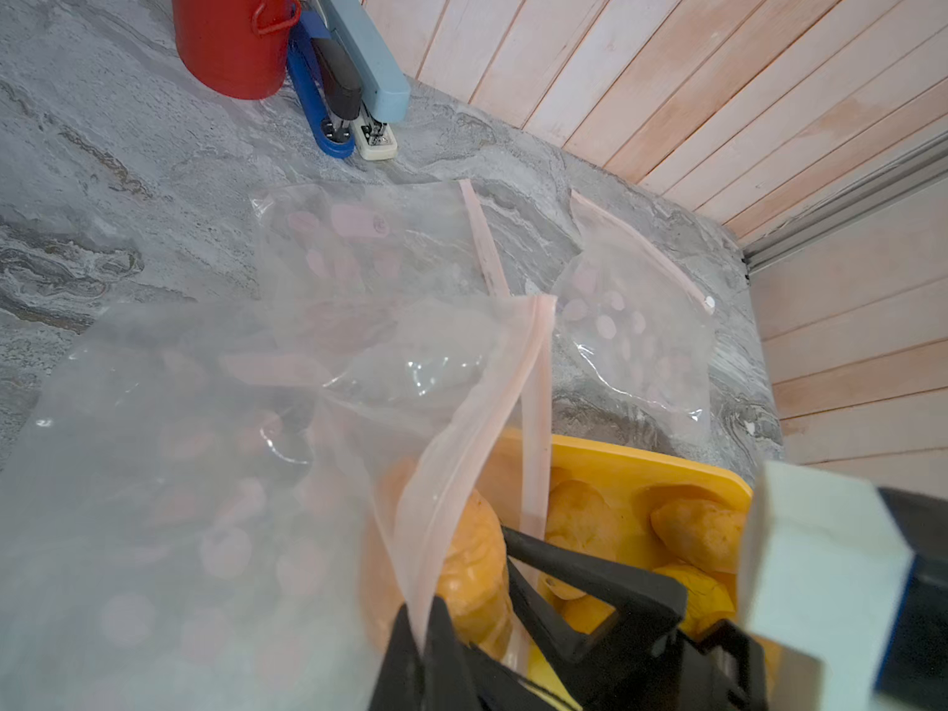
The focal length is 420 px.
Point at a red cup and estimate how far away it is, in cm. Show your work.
Position in the image: (232, 35)
Endpoints: (178, 49), (286, 49)
Apparent size = 286 - 178 = 108 px
Real size ≈ 8.6 cm
Depth = focal length * real size / apparent size = 420 * 8.6 / 108 = 33.4 cm
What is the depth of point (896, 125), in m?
0.49
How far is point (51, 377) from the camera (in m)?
0.26
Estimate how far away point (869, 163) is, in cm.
54.3
